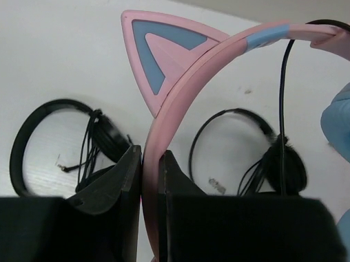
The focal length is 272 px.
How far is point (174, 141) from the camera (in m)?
0.42
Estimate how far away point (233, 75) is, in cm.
45.8
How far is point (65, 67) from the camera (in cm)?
43.0
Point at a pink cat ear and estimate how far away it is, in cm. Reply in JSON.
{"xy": [158, 46], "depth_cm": 13.5}
